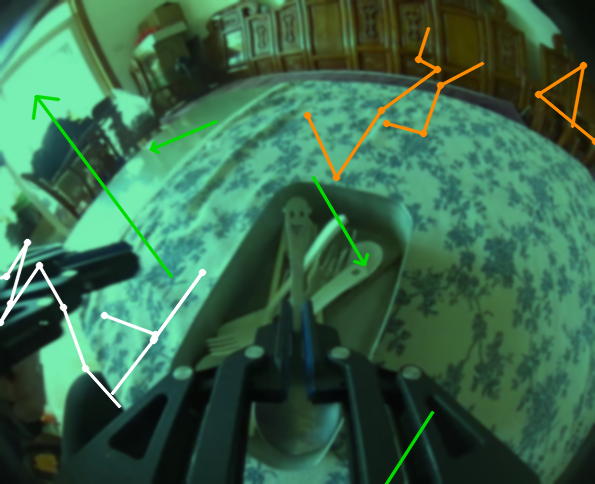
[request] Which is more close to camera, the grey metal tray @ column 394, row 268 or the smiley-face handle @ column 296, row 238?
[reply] the smiley-face handle
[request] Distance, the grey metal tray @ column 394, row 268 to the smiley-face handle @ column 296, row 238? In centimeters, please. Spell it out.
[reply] ten centimetres
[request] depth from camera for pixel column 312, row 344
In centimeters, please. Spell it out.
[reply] nine centimetres
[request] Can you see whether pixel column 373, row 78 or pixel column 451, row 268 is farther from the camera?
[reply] pixel column 373, row 78
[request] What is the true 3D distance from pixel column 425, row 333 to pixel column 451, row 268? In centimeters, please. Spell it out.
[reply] seven centimetres
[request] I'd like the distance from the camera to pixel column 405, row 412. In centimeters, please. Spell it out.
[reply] five centimetres
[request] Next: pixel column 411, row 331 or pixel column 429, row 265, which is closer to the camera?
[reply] pixel column 411, row 331
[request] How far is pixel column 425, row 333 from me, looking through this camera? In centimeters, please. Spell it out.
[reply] sixteen centimetres
